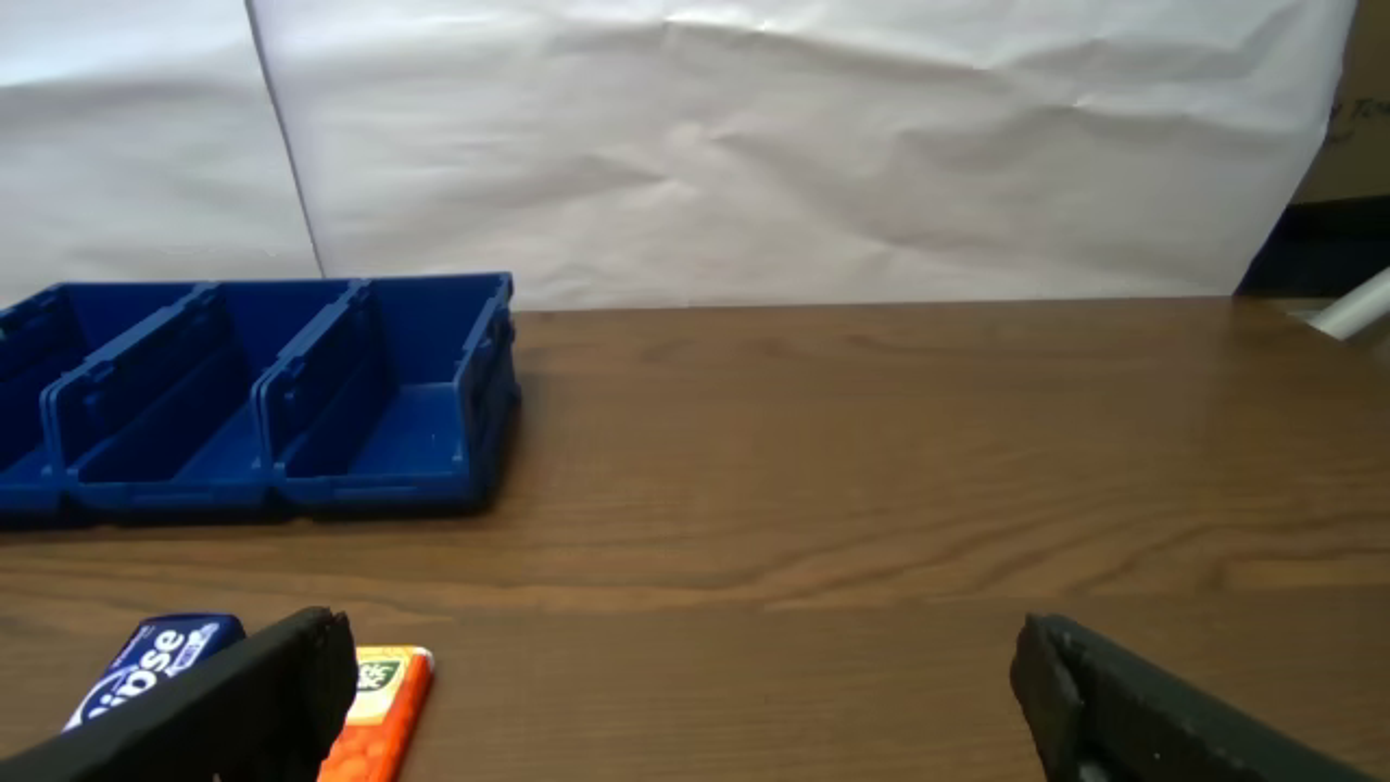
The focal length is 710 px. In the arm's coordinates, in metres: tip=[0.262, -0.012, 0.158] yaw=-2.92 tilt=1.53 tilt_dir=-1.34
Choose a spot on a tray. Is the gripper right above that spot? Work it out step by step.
Tray: pixel (263, 392)
Spot straight below the gripper: below the image
Offset right in the image ≈ -0.210 m
Offset up in the image ≈ 0.218 m
Image right, in the arm's axes = (cos(yaw), sin(yaw)) = (cos(-2.92), sin(-2.92)) = (-0.976, -0.220)
Image up, in the arm's axes = (-sin(yaw), cos(yaw)) = (0.220, -0.976)
Move = offset right × image right + offset up × image up = -0.210 × (-0.976, -0.220) + 0.218 × (0.220, -0.976) = (0.253, -0.167) m
Goal = tip + move = (0.262, -0.012) + (0.253, -0.167) = (0.515, -0.179) m
Distance to move = √(0.253² + (-0.167)²) = 0.303 m
Lined up (within 0.02 m)? 0.303 ≥ 0.02, so no
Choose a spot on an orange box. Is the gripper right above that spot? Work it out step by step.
Orange box: pixel (387, 685)
Spot straight below the gripper: below the image
Offset right in the image ≈ -0.121 m
Offset up in the image ≈ 0.104 m
Image right, in the arm's axes = (cos(yaw), sin(yaw)) = (cos(-2.92), sin(-2.92)) = (-0.976, -0.220)
Image up, in the arm's axes = (-sin(yaw), cos(yaw)) = (0.220, -0.976)
Move = offset right × image right + offset up × image up = -0.121 × (-0.976, -0.220) + 0.104 × (0.220, -0.976) = (0.141, -0.075) m
Goal = tip + move = (0.262, -0.012) + (0.141, -0.075) = (0.403, -0.087) m
Distance to move = √(0.141² + (-0.075)²) = 0.160 m
Lined up (within 0.02 m)? 0.160 ≥ 0.02, so no
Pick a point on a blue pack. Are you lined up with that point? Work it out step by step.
Blue pack: pixel (153, 654)
Spot straight below the gripper: below the image
Offset right in the image ≈ -0.204 m
Offset up in the image ≈ 0.101 m
Image right, in the arm's axes = (cos(yaw), sin(yaw)) = (cos(-2.92), sin(-2.92)) = (-0.976, -0.220)
Image up, in the arm's axes = (-sin(yaw), cos(yaw)) = (0.220, -0.976)
Move = offset right × image right + offset up × image up = -0.204 × (-0.976, -0.220) + 0.101 × (0.220, -0.976) = (0.221, -0.054) m
Goal = tip + move = (0.262, -0.012) + (0.221, -0.054) = (0.483, -0.066) m
Distance to move = √(0.221² + (-0.054)²) = 0.228 m
Lined up (within 0.02 m)? 0.228 ≥ 0.02, so no
